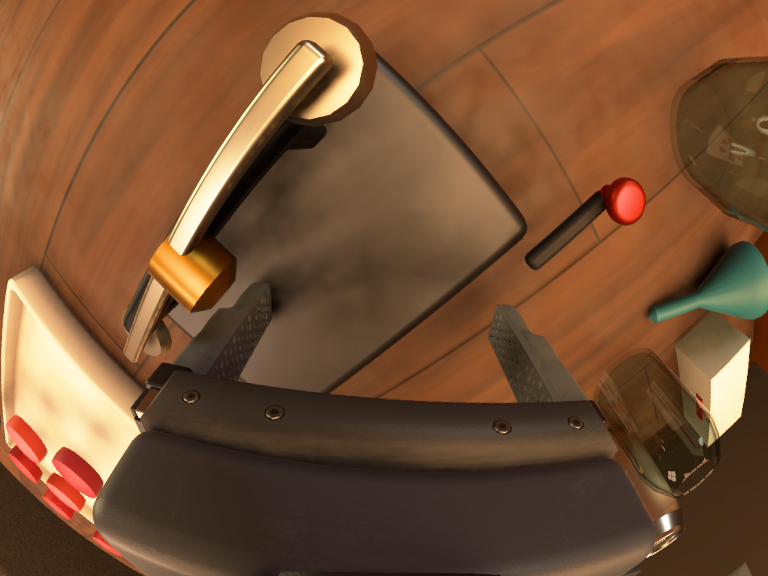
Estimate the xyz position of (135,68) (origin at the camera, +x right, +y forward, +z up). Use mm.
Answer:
(-146, 130, 129)

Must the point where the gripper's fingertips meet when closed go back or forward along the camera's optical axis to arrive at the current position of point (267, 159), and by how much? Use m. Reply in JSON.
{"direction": "back", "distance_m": 0.079}

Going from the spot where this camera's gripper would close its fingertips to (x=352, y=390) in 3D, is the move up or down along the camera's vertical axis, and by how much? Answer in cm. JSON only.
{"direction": "down", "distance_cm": 5.6}

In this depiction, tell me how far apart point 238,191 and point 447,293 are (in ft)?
0.347

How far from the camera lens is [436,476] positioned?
2.20 inches

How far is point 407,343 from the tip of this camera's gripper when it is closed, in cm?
4.6

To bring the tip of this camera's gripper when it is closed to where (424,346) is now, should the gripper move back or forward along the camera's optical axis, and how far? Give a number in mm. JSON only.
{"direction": "forward", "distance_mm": 38}

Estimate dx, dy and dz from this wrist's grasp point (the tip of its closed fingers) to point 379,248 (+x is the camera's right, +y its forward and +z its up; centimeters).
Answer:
(-0.1, -1.3, 2.9)

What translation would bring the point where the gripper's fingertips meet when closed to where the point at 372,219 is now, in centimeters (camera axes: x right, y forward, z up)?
(-0.4, -1.9, 4.1)

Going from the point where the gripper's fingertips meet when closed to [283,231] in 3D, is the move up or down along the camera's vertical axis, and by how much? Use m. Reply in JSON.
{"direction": "up", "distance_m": 0.037}

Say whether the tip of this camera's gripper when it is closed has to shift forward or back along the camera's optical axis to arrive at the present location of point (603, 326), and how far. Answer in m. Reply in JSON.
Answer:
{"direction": "forward", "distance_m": 0.033}

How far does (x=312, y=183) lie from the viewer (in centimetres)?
13.8

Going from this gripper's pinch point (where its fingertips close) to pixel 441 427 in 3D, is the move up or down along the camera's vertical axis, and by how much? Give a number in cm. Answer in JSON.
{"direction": "down", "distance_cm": 1.8}

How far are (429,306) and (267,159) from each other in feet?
0.342

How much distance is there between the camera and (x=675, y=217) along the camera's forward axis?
16.4 cm

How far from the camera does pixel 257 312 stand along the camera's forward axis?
0.141m

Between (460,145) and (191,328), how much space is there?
0.552ft

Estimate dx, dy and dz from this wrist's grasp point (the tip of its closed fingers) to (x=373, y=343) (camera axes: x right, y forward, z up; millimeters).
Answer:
(-5, 7, -17)

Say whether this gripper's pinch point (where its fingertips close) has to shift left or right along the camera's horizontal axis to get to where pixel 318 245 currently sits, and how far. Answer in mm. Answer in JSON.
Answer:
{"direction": "left", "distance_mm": 29}

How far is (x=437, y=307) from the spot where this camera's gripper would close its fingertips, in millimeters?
27
